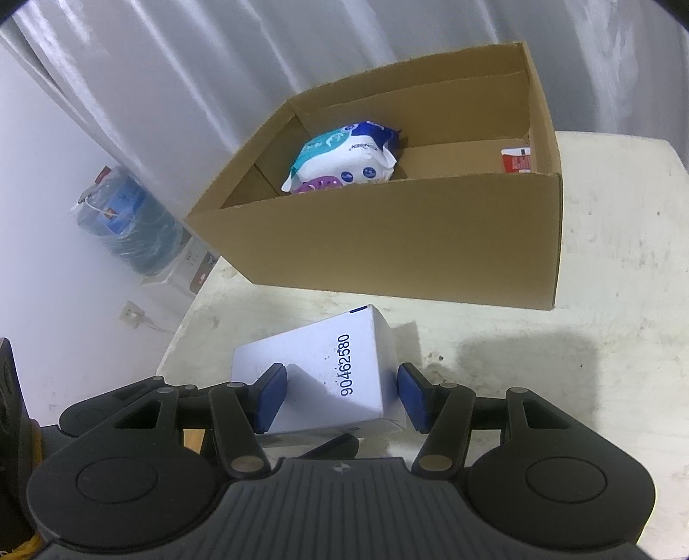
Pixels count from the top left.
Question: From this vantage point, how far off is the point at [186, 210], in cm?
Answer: I'd say 82.2 centimeters.

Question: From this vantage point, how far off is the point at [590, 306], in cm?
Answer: I'd say 16.7 centimeters.

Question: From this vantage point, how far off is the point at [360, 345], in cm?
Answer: I'd say 13.0 centimeters.

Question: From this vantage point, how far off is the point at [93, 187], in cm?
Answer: I'd say 75.1 centimeters.

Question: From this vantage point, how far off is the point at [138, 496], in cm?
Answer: I'd say 4.0 centimeters.

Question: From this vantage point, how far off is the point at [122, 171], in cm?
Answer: I'd say 78.2 centimeters.

